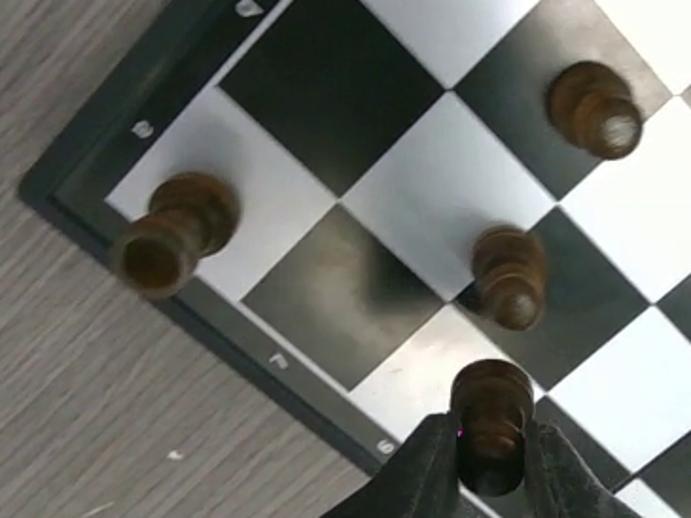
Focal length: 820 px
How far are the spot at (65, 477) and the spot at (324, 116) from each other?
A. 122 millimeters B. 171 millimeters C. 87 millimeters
A

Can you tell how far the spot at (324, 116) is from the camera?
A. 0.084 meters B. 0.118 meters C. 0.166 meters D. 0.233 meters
C

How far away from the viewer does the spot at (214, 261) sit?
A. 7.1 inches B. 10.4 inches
A

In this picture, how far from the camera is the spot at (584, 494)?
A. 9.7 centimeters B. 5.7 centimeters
A

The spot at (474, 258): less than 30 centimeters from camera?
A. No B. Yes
B

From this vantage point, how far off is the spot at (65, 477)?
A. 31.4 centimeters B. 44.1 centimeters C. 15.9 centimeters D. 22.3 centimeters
D

